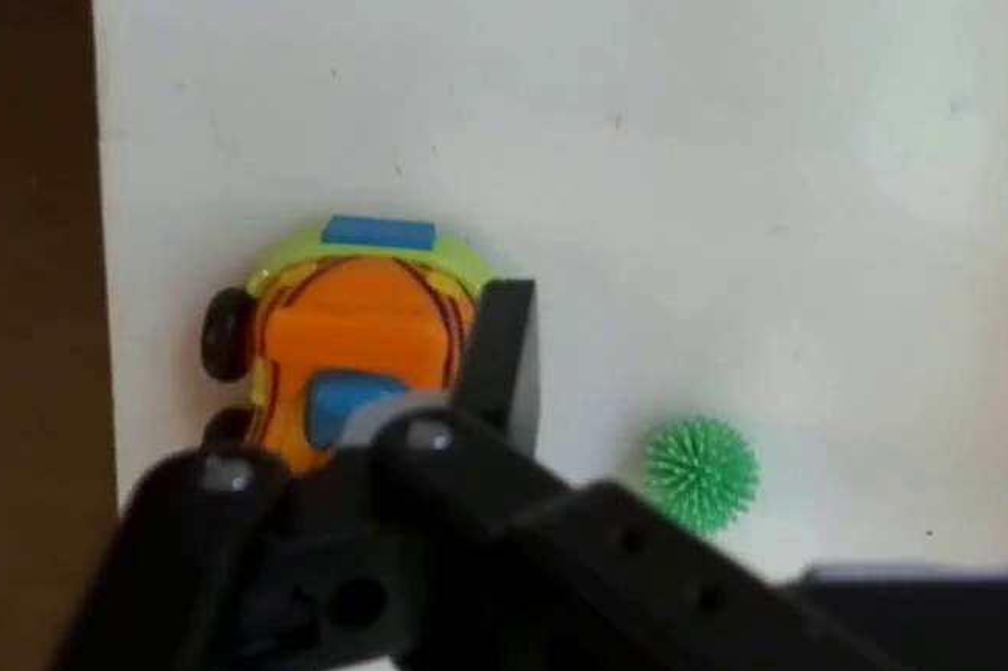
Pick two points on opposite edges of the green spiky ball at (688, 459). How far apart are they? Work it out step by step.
Physical size: about 3.8 cm
Opposite edges: (656, 427), (743, 514)
Apparent size = sqrt((743 - 656)^2 + (514 - 427)^2) = 123 px
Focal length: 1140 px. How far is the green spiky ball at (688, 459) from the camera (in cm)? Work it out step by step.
Depth = focal length * physical size / apparent size = 1140 * 3.8 / 123 = 35.2 cm
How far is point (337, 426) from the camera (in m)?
0.320
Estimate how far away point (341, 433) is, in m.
0.317
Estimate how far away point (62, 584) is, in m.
1.421
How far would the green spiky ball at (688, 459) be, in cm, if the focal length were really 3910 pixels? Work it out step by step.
Depth = focal length * physical size / apparent size = 3910 * 3.8 / 123 = 120.8 cm
